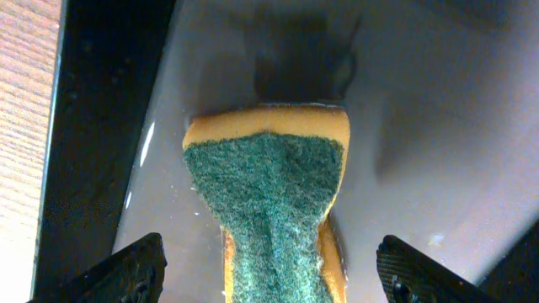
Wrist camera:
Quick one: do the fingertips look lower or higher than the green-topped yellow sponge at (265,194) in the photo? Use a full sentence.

The fingertips are lower in the photo.

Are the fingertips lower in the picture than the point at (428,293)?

No.

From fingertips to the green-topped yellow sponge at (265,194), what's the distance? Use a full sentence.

The straight-line distance between the gripper tips and the green-topped yellow sponge at (265,194) is 0.021 m.

